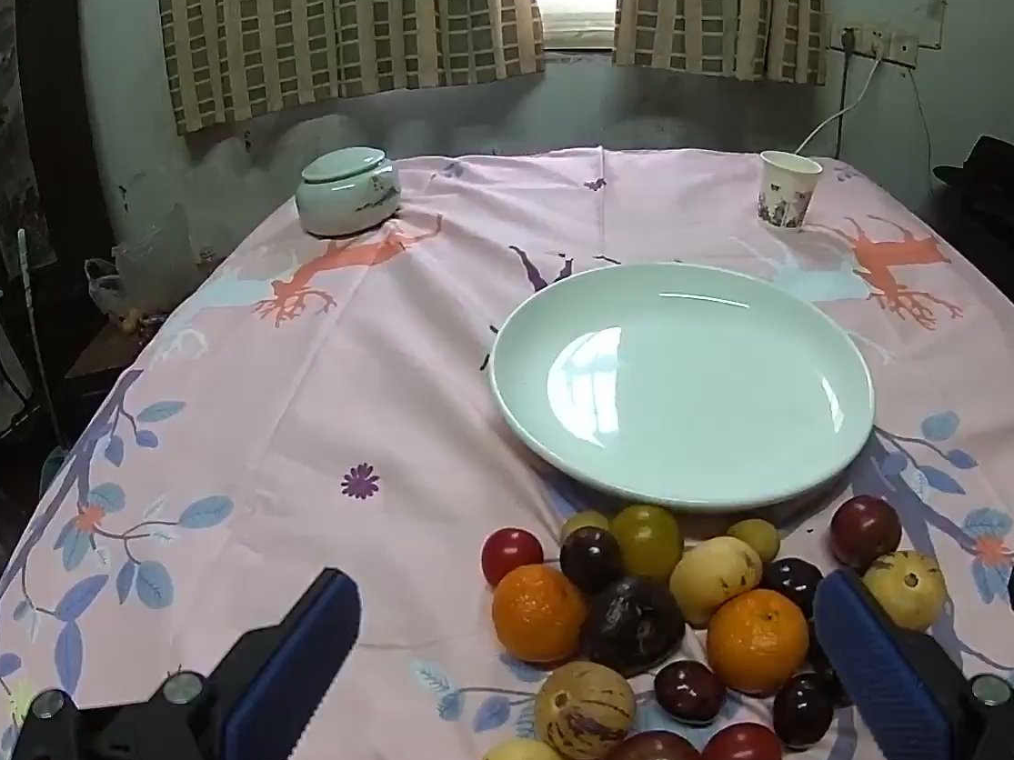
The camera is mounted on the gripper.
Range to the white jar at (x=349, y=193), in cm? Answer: The depth is 58.1 centimeters.
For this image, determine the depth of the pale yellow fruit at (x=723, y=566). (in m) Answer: 0.232 meters or so.
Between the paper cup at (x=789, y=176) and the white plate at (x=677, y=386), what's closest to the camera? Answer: The closer one is the white plate.
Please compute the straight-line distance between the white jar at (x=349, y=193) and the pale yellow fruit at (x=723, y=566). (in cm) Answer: About 58.3 centimeters.
